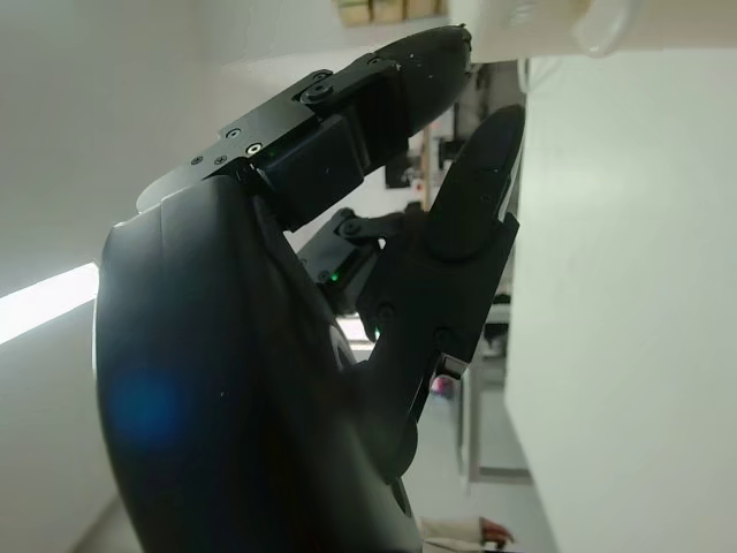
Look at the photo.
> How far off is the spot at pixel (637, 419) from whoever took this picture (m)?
Looks like 0.301 m.
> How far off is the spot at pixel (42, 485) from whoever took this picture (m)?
Looks like 1.877 m.
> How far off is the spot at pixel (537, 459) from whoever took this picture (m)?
Looks like 0.603 m.
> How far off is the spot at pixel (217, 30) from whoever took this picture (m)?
Looks like 2.927 m.
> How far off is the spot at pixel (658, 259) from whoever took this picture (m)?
Looks like 0.261 m.
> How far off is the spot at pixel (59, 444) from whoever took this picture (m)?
Looks like 1.954 m.
